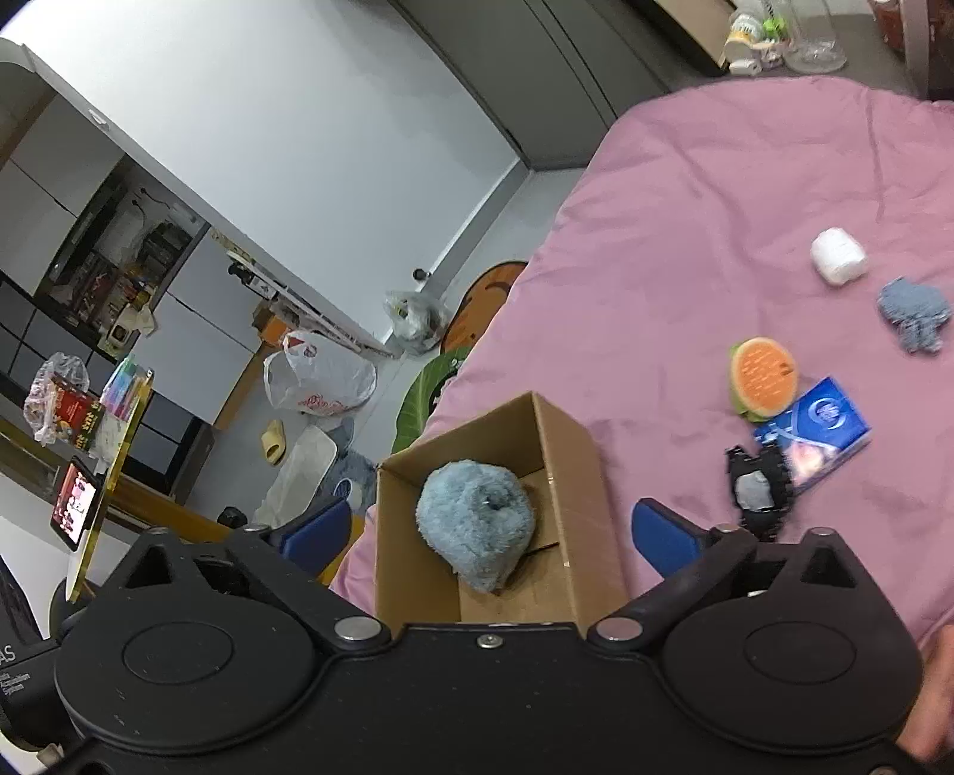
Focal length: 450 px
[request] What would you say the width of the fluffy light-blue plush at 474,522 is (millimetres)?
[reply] 90 millimetres
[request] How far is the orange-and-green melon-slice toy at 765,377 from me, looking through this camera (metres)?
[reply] 0.257 metres
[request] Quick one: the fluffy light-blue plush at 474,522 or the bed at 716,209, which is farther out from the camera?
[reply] The bed
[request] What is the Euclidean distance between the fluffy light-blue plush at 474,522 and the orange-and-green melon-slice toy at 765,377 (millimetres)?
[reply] 218 millimetres
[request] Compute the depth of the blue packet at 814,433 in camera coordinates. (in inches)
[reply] 8.8 inches
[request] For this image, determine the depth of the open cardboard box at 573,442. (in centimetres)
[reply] 30.0 centimetres
